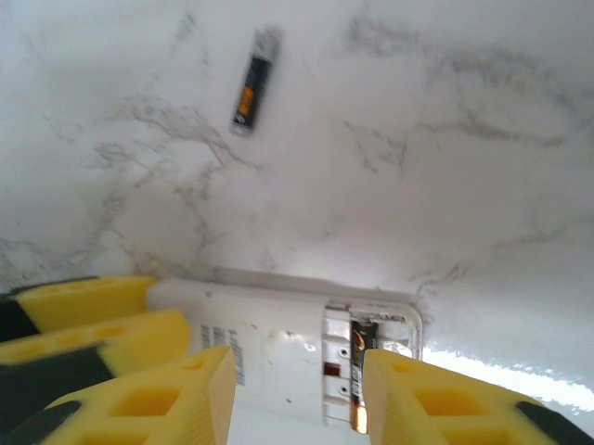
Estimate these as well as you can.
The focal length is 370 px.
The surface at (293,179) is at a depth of 0.158 m.
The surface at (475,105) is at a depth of 0.127 m.
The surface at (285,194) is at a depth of 0.161 m.
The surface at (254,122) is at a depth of 0.162 m.
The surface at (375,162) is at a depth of 0.143 m.
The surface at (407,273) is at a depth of 0.143 m.
